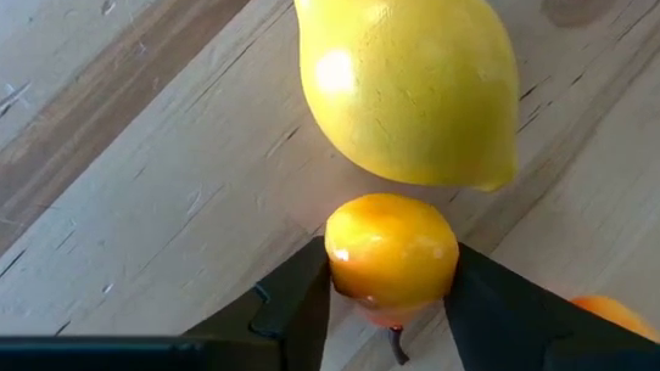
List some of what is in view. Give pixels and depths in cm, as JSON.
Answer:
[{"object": "table", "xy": [111, 201], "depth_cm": 10.3}, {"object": "small orange fruit", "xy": [391, 252], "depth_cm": 8.4}, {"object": "lemon", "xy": [407, 73], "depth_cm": 7.6}]

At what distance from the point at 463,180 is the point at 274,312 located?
4.9cm

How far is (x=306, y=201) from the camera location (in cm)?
10.8

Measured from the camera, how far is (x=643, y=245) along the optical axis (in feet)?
0.386

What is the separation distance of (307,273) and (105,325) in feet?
0.204

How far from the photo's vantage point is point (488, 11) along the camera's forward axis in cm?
8.1

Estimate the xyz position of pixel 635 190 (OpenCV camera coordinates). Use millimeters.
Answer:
(94, 1, 116)

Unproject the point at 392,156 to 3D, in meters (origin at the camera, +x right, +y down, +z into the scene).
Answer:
(0.013, -0.006, 0.083)

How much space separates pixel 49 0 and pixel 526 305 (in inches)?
4.98

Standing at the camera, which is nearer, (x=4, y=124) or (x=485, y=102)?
(x=485, y=102)

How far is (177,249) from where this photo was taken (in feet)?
0.347

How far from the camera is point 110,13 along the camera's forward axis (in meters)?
0.101

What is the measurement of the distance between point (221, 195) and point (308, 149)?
0.026 meters

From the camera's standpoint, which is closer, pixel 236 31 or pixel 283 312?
pixel 283 312

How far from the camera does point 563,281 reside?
4.57 inches

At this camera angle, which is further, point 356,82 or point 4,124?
point 4,124

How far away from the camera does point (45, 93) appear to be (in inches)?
3.96

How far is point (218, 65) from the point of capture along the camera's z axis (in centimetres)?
10.4
